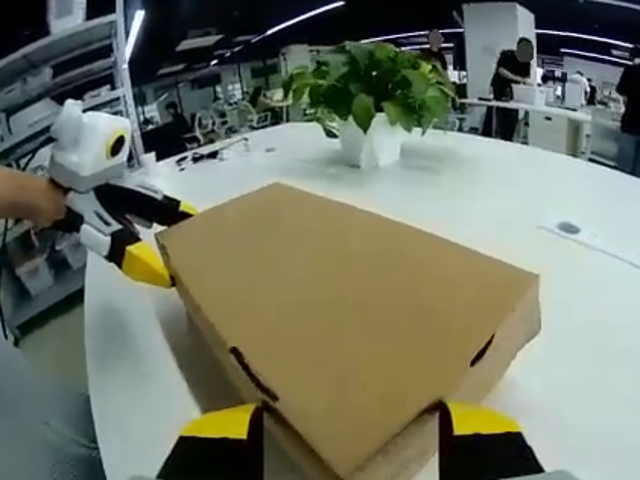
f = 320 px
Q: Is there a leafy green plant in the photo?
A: Yes
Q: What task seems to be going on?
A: Handling a cardboard box with grippers
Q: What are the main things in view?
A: Cardboard box, table, potted plant, grippers, shelves, people
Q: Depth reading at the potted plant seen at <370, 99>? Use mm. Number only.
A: 561
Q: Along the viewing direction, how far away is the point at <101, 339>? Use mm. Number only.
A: 299
